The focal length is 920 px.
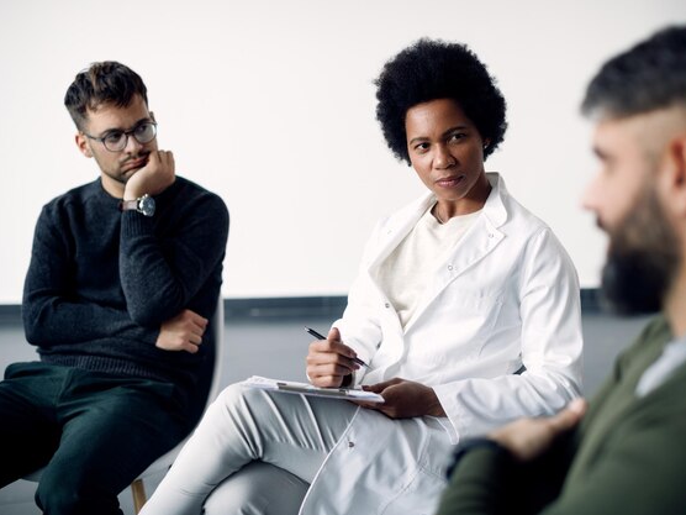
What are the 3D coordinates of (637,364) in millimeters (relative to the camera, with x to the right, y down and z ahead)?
(392, 143, 1222)

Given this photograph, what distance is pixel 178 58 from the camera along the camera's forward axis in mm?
7133

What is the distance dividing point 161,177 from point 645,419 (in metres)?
2.00

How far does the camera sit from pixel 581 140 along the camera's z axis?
7.46 m

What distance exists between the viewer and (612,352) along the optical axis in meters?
5.81

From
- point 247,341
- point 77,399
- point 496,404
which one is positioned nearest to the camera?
point 496,404

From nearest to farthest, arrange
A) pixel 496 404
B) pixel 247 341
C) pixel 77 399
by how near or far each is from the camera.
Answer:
pixel 496 404 → pixel 77 399 → pixel 247 341

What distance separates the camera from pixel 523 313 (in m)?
2.23

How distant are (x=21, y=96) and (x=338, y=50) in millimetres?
2462

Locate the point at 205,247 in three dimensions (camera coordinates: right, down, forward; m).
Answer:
(-0.40, -0.03, 2.69)

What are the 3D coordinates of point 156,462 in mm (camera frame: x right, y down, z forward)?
(-493, 540, 2439)

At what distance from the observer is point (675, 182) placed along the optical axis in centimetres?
105

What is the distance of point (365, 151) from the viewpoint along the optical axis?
740 centimetres

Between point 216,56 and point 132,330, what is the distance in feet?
16.1

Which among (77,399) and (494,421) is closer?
(494,421)

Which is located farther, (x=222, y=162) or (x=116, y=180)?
(x=222, y=162)

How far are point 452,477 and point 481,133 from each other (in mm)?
1556

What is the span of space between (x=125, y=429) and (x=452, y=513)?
1389 mm

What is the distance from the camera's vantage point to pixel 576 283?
2211 millimetres

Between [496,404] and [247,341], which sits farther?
[247,341]

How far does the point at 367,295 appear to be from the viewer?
2.53 metres

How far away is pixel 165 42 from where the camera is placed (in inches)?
280

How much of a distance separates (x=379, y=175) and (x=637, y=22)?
2497 millimetres
